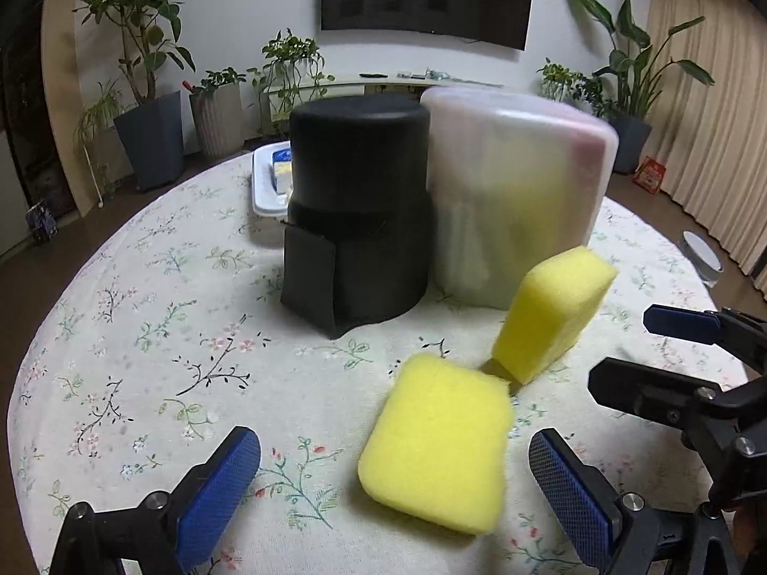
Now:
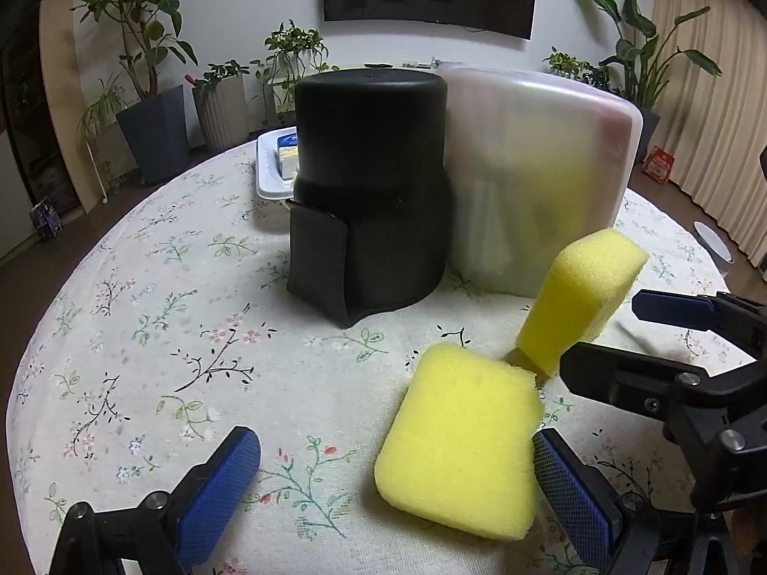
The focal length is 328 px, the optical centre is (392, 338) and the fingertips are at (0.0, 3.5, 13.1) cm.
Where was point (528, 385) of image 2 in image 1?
[501, 392]
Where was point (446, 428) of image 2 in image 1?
[424, 431]
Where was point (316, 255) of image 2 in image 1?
[307, 271]
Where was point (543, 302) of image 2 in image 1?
[514, 315]
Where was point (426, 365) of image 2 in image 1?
[408, 373]
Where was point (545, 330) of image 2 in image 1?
[517, 341]
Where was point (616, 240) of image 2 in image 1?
[585, 258]
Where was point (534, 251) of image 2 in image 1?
[511, 268]
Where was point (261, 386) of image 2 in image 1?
[257, 391]
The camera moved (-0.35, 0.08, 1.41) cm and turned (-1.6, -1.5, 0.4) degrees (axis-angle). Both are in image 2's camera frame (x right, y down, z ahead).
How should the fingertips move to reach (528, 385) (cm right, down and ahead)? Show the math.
Same point in image 1: (501, 392)
Lens distortion: too large to triangulate
Estimated depth ≈ 12.0 cm
Right of the camera ≈ 5.3 cm
Down from the camera ≈ 1.9 cm
Offset = (right, down, depth) - fingertips = (5.3, 1.9, 12.0) - (0.0, 3.5, 13.1) = (5.3, -1.6, -1.1) cm
Would closing now pinch that exact spot? no
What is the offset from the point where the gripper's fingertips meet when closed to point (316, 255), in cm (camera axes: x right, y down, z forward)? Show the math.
Same point in image 1: (307, 271)
Lens distortion: small
With the camera's turn undone = (307, 271) rotated by (1.6, 1.5, -0.4) degrees = (315, 262)
Shift in y = 262 - 255 = 7 px, too small to triangulate
Estimated depth ≈ 14.8 cm
Right of the camera ≈ -3.6 cm
Down from the camera ≈ -3.9 cm
Offset = (right, down, depth) - fingertips = (-3.6, -3.9, 14.8) - (0.0, 3.5, 13.1) = (-3.6, -7.4, 1.7) cm
Would closing now pinch that exact spot? no
